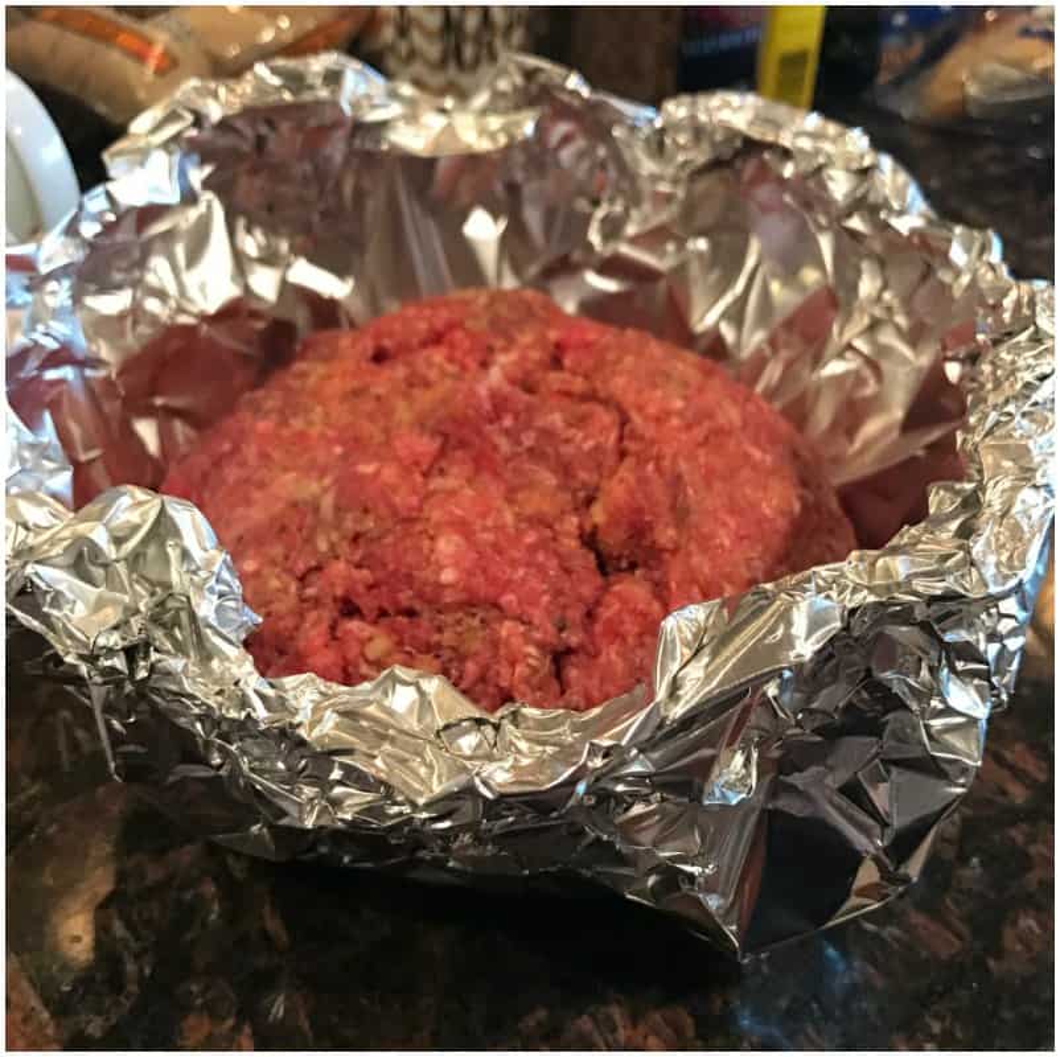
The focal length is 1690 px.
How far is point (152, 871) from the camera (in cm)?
40.2
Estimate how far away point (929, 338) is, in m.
0.442
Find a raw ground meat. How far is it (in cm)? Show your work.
Location: (501, 497)
Opposite edges: (168, 492), (834, 497)
Span in the image = √((834 - 168)² + (497 - 492)²) = 666 px
Physical span ≈ 16.0 cm
Depth = focal length × physical span / span in the image = 1690 × 16.0 / 666 = 40.6 cm
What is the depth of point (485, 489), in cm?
40.4
